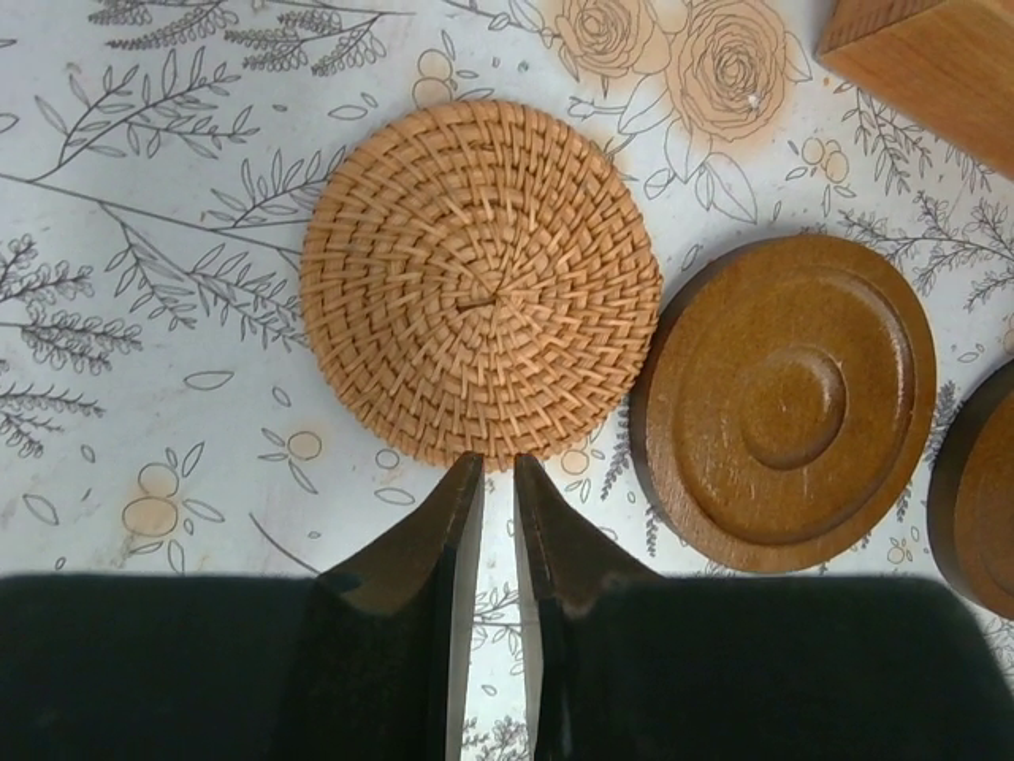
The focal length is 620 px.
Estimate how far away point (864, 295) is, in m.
0.192
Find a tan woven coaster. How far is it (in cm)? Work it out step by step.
Pixel: (480, 284)
Opposite edges: (311, 340), (643, 230)
Span in the image = sqrt((643 - 311)^2 + (340 - 230)^2) = 350 px
True span ≈ 9.5 cm
Distance = focal length * true span / span in the image = 620 * 9.5 / 350 = 16.8 cm
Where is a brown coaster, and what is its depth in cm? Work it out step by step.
Pixel: (783, 397)
Opposite edges: (724, 564), (845, 242)
Span in the image = sqrt((845 - 724)^2 + (564 - 242)^2) = 344 px
True span ≈ 10.7 cm
Distance = focal length * true span / span in the image = 620 * 10.7 / 344 = 19.3 cm
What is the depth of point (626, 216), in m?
0.171
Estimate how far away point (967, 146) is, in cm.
20.1
